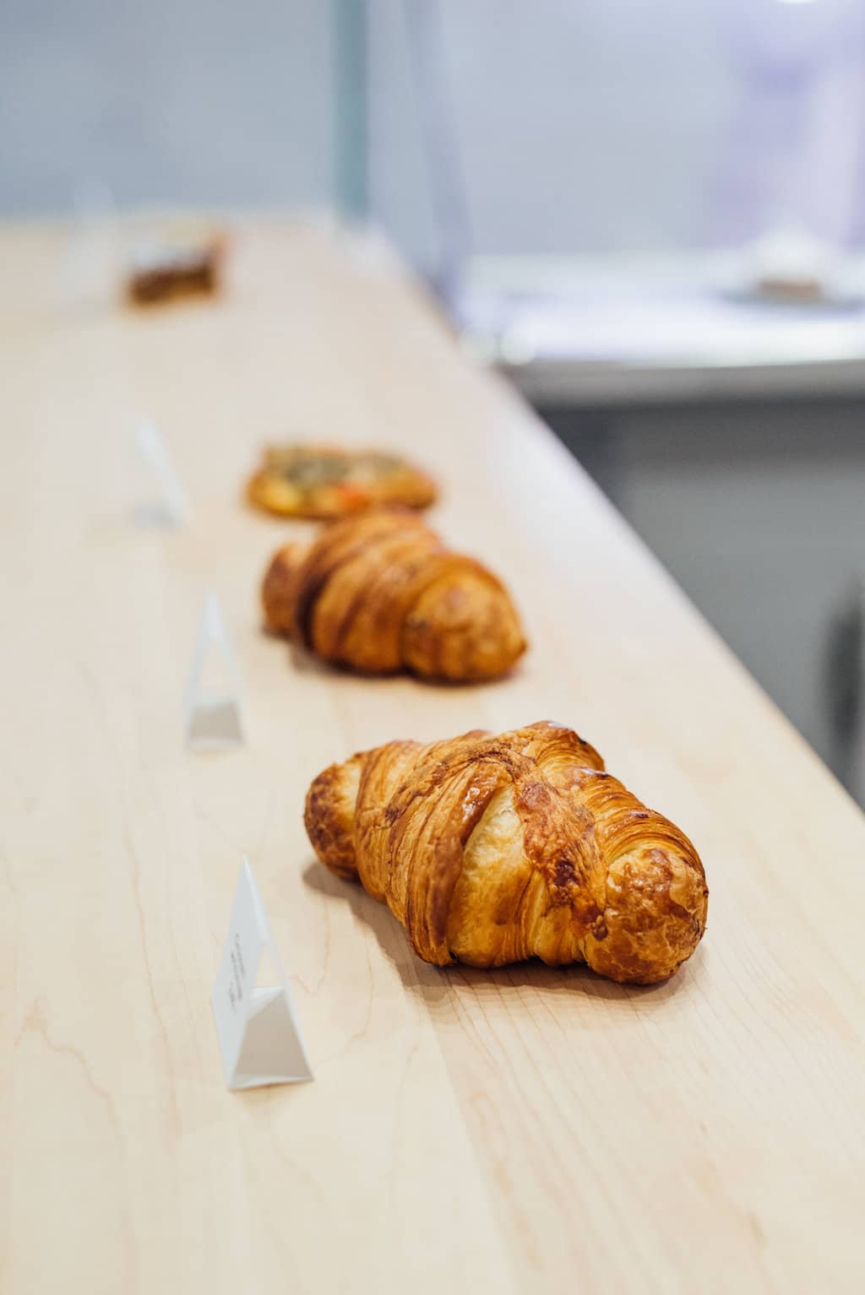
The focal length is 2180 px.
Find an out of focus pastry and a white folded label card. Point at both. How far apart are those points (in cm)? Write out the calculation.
Out of focus pastry: at (391, 603), depth ≈ 101.6 cm
White folded label card: at (255, 1003), depth ≈ 73.5 cm
Gap in the image plane ≈ 14.7 cm
Depth gap = 101.6 − 73.5 = 28.1 cm
Distance = √(gap in the image plane² + depth gap²) = √(14.7² + 28.1²) = 31.7 cm
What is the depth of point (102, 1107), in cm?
71.6
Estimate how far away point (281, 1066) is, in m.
0.728
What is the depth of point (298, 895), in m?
0.837
